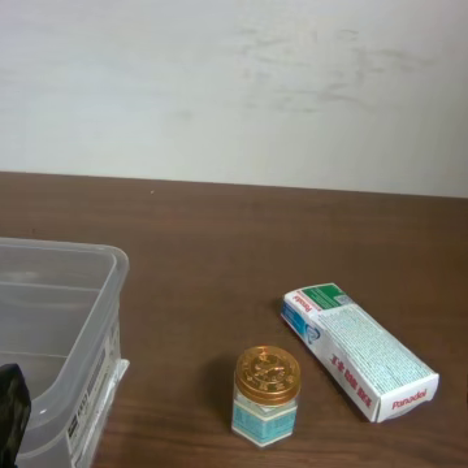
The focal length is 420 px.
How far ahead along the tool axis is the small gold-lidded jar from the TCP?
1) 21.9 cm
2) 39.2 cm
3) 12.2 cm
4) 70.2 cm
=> 3
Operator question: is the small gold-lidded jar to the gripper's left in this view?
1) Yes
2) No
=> 2
